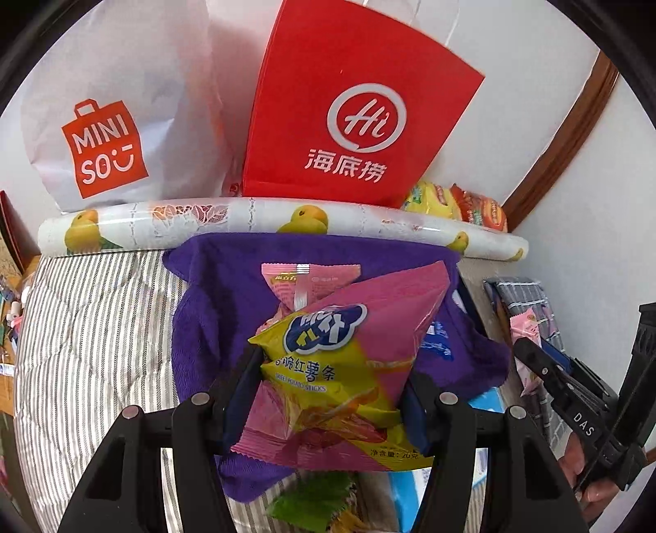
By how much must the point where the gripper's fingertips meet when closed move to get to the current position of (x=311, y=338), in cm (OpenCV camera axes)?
(-0.4, -1.5, -3.8)

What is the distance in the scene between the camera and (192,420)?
61 millimetres

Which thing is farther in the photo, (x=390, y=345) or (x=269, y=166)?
(x=269, y=166)

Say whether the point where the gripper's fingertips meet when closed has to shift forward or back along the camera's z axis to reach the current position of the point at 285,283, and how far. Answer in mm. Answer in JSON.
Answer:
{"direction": "forward", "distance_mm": 71}

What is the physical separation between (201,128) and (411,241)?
281 mm

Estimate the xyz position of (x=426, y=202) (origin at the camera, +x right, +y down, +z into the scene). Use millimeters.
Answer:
(171, -136, 377)

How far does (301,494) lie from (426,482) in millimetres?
95

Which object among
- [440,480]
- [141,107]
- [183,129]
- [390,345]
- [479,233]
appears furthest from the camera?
[479,233]

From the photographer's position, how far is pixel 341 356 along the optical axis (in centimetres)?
8.6

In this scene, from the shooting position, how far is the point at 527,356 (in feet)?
0.479

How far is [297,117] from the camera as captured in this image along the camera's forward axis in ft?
0.673

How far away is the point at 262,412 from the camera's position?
0.352 ft

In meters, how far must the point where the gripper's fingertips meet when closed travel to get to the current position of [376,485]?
0.127

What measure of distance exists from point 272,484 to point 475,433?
0.174 metres

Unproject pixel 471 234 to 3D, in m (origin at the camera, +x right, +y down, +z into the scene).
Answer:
(0.241, -0.082, 0.354)

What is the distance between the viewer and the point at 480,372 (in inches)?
10.07

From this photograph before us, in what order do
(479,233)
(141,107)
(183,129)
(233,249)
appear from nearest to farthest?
(141,107)
(183,129)
(233,249)
(479,233)

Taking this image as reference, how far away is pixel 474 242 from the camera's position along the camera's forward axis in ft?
1.187

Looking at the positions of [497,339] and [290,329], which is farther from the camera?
[497,339]

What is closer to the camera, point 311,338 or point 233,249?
point 311,338

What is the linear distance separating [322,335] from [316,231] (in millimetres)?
187

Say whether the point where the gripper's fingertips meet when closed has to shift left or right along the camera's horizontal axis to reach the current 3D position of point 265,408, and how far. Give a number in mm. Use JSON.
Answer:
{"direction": "left", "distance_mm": 27}

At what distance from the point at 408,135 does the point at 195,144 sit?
0.738 ft

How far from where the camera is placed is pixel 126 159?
6.16 inches

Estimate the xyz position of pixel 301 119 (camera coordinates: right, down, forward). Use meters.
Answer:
(-0.021, -0.161, 0.208)

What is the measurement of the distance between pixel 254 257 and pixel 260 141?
121 millimetres

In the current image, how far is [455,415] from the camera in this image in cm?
6.4
